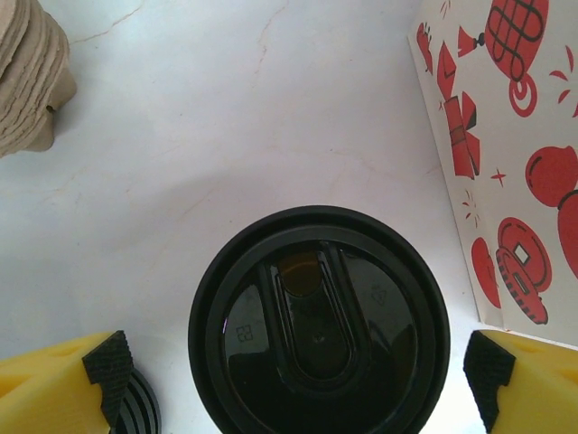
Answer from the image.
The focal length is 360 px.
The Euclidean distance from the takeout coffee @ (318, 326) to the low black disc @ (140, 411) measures 13.6 centimeters.
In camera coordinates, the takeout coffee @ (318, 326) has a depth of 11.3 centimeters.
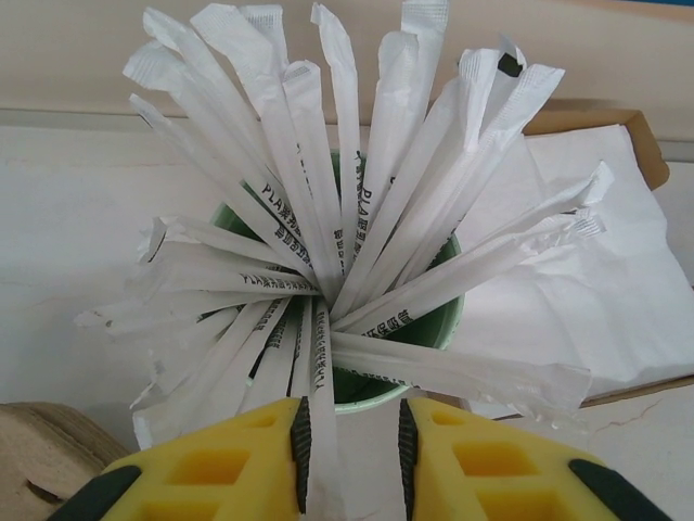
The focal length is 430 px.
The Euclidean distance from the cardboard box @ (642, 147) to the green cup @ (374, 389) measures 32.0 centimeters.
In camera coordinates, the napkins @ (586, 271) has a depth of 30.2 centimeters.
